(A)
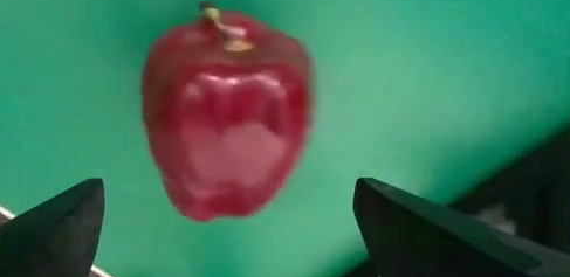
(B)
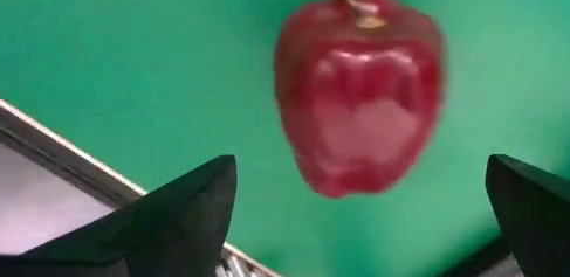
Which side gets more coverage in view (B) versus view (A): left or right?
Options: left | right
left

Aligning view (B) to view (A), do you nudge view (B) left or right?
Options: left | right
left

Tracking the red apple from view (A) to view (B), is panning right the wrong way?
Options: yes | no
no

